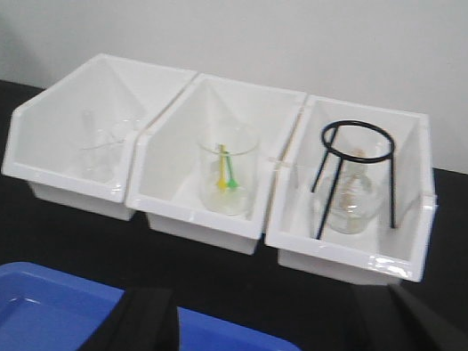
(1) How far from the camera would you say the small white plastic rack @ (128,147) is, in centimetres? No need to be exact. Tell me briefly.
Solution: The z-distance from the camera to the small white plastic rack @ (128,147) is 49 cm.
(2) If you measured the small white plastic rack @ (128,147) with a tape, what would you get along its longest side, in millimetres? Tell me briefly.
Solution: The real-world length of the small white plastic rack @ (128,147) comes to approximately 477 mm.
